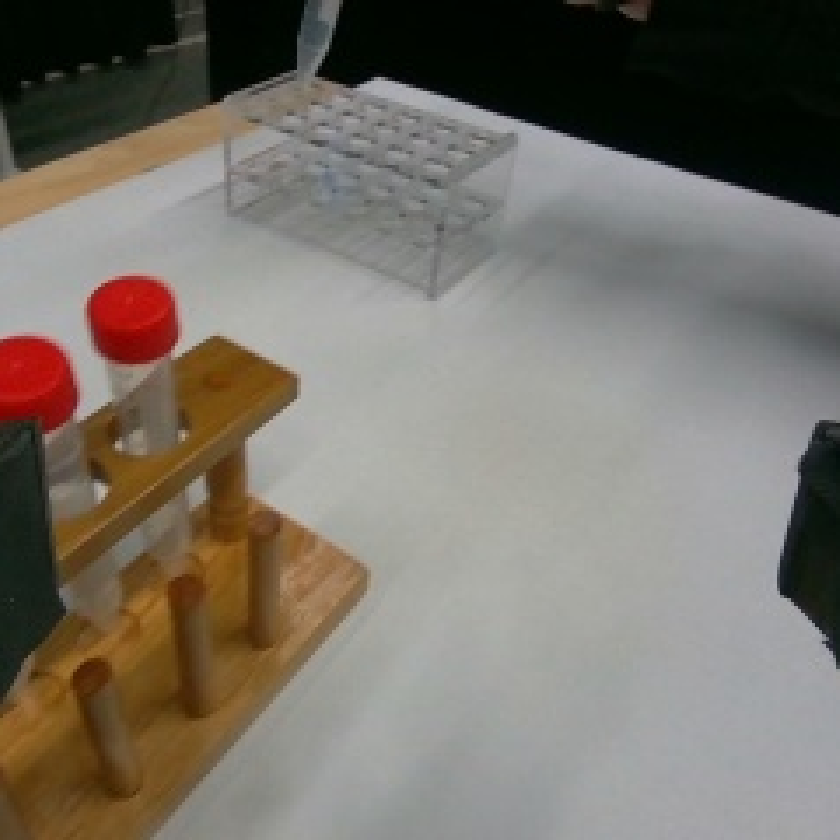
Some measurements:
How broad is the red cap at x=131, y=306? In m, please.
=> 0.020 metres.
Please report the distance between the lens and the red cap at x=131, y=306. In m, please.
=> 0.177 metres.
